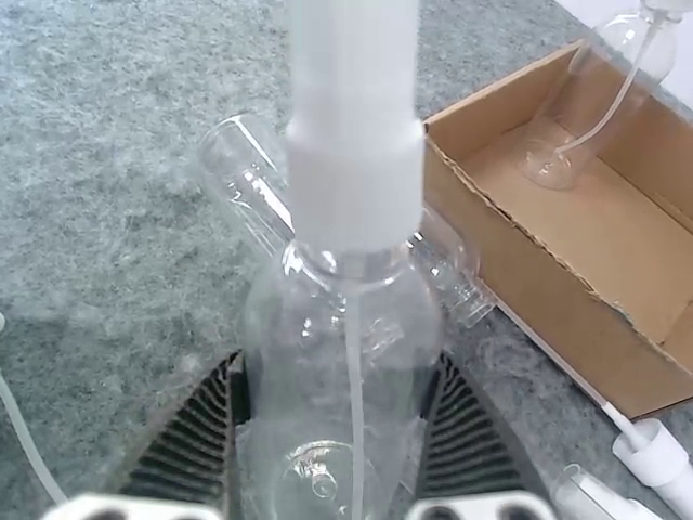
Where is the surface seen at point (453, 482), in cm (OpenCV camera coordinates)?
(1.7, 4.0, 8.8)

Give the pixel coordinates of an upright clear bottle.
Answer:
(337, 326)

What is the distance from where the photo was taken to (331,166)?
73mm

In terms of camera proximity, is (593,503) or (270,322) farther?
(593,503)

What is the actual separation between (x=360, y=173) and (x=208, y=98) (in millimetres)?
226

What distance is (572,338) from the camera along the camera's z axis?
0.218m

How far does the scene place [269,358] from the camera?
109mm

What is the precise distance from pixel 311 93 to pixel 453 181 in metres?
0.155

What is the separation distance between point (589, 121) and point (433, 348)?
0.227 meters

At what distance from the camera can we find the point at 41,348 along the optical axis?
0.186m

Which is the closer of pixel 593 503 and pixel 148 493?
pixel 148 493

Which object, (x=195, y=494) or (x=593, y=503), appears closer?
(x=195, y=494)

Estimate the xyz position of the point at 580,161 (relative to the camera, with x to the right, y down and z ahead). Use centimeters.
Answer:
(13.6, -6.0, 29.7)

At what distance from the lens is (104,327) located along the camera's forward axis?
0.639ft

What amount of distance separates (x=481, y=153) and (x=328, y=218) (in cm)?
23.9

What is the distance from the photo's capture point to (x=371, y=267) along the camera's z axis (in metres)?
0.089

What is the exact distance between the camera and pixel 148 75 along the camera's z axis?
0.268m

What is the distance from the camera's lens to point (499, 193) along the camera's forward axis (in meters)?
0.283
